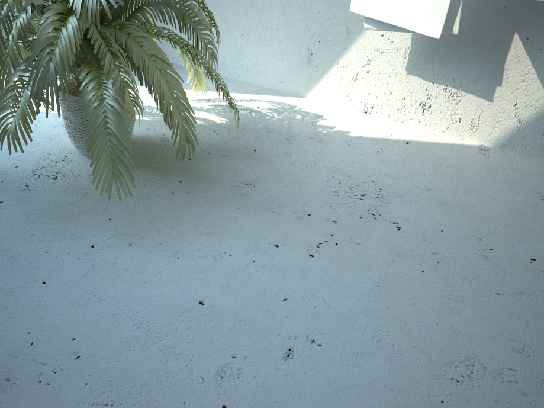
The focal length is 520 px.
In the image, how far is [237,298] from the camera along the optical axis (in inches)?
57.9

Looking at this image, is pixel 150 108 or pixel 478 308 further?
pixel 150 108

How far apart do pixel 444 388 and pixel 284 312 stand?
0.44 metres

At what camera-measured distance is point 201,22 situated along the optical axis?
2.09 metres

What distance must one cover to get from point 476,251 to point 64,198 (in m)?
1.42

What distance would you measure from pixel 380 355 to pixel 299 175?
0.91 m

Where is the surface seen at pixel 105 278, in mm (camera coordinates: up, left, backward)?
(-217, 485, -1532)

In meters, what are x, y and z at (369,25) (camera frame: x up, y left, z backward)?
(0.75, -0.41, -2.20)

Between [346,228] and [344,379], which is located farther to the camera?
[346,228]

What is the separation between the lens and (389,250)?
1669 millimetres

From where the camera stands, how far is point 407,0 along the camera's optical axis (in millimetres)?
2034

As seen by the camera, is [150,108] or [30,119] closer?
[30,119]

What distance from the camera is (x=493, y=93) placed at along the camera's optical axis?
2.20 metres

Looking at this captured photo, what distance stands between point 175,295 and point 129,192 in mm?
382

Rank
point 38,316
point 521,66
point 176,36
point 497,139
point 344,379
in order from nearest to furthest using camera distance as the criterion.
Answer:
point 344,379 < point 38,316 < point 176,36 < point 521,66 < point 497,139

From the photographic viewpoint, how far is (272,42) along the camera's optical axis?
2.72 m

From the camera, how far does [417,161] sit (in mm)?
2175

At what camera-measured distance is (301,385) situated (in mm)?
1230

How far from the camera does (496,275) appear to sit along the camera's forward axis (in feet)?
5.17

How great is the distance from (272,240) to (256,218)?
0.46 feet

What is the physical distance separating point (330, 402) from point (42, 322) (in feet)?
2.52

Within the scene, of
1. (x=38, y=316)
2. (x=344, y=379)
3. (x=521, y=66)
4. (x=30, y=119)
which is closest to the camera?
(x=344, y=379)

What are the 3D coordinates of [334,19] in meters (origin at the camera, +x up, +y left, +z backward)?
(0.87, -0.30, -2.47)
